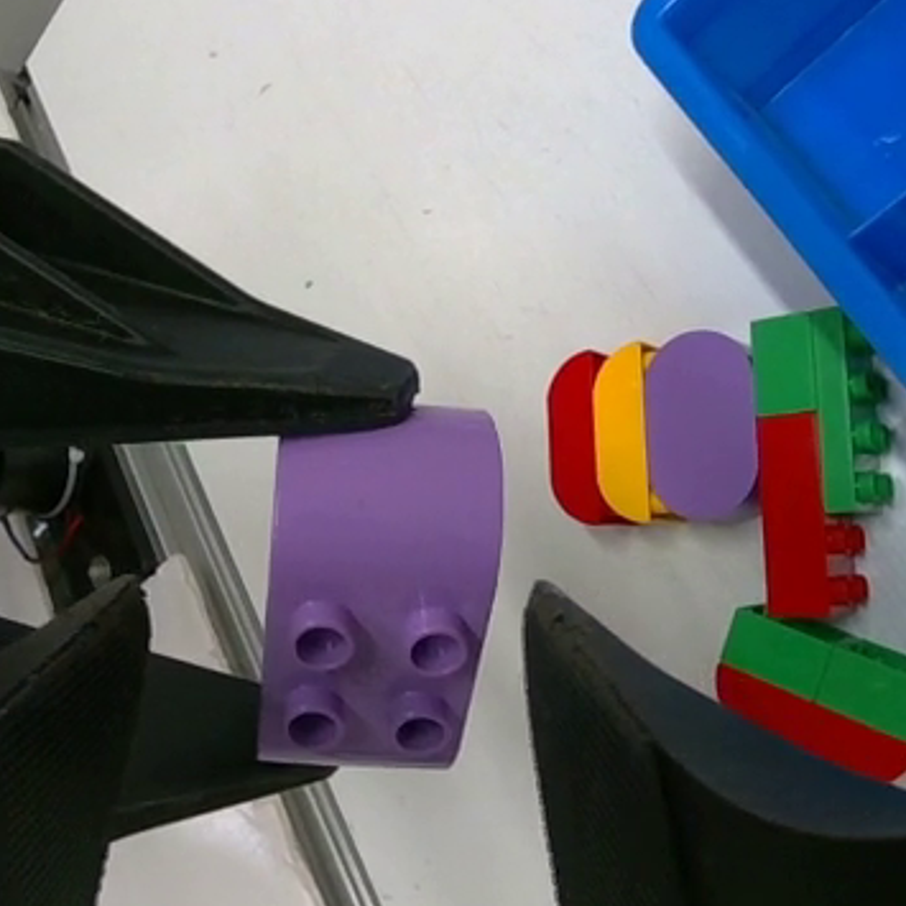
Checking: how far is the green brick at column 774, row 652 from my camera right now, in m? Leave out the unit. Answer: 0.314
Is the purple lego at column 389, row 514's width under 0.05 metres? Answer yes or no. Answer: yes
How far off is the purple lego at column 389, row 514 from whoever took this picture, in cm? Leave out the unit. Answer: 13.6
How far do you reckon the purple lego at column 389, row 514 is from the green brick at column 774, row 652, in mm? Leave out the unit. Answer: 222
